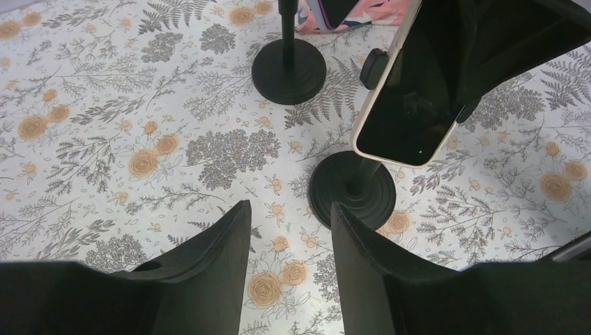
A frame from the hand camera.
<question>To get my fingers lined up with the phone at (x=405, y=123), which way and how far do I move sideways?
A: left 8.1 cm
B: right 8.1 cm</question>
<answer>B: right 8.1 cm</answer>
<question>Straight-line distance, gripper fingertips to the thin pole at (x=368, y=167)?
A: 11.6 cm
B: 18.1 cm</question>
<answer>B: 18.1 cm</answer>
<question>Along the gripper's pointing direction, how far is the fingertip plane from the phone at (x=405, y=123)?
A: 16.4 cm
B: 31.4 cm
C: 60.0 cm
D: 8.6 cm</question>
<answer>D: 8.6 cm</answer>
